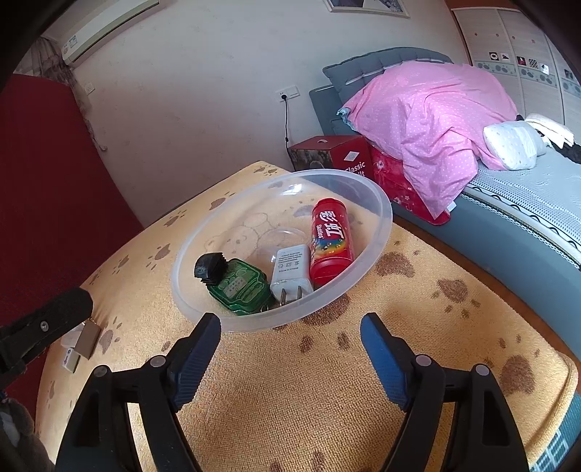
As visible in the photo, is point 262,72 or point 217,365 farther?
point 262,72

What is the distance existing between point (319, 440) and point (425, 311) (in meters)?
0.105

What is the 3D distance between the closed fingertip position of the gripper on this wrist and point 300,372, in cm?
3.8

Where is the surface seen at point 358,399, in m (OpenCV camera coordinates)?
(0.038, 0.081, 0.105)

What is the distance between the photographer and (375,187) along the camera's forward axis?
0.642ft

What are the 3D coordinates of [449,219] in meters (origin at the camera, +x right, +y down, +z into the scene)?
(0.752, -0.175, 0.867)

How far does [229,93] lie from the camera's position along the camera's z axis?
1.196 meters

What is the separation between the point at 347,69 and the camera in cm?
112.0

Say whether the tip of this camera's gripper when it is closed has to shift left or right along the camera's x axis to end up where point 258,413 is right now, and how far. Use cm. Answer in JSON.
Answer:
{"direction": "left", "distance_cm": 2.2}

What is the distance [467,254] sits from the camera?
848 mm

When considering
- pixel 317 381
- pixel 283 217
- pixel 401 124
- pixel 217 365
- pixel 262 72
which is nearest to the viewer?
pixel 317 381

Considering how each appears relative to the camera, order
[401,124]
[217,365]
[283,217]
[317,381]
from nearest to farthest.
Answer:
1. [317,381]
2. [217,365]
3. [283,217]
4. [401,124]

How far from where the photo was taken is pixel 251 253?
245mm

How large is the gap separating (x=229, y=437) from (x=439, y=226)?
119.6cm

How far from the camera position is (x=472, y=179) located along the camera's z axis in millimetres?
678

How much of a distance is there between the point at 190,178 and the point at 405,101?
141.0 centimetres

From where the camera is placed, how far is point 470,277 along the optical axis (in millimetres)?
129

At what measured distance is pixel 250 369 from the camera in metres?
0.142

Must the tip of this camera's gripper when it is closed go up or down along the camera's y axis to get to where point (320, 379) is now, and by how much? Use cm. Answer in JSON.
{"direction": "down", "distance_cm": 3.9}

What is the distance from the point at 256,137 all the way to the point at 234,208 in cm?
136.8

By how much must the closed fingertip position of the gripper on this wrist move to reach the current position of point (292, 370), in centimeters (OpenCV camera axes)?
(-0.1, 3.8, 0.4)

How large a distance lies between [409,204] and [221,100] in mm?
1376

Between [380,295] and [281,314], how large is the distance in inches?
2.98

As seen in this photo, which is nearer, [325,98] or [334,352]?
[334,352]

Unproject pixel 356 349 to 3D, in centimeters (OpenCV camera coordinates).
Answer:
(4.1, 5.9, 12.9)

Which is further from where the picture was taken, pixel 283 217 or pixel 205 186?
pixel 205 186

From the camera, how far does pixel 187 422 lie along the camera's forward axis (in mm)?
117
